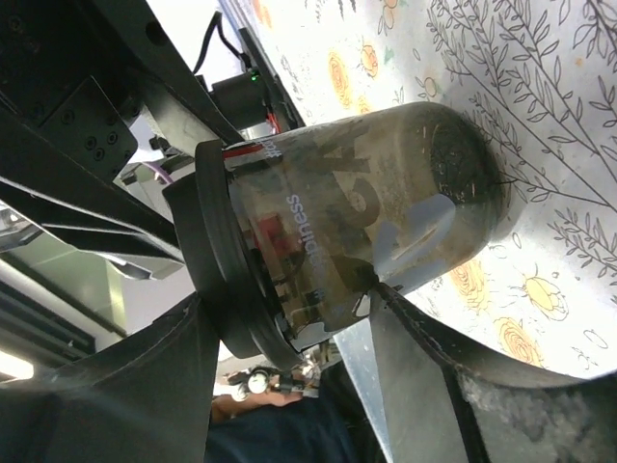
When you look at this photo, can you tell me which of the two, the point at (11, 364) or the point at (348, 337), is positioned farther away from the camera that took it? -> the point at (11, 364)
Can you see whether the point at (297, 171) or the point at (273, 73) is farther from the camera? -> the point at (273, 73)
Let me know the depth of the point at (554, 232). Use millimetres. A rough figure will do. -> approximately 132 mm
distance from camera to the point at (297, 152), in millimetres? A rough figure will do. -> approximately 133 mm
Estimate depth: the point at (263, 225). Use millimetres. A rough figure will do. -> approximately 121 mm
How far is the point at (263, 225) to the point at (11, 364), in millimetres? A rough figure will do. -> approximately 3448 mm
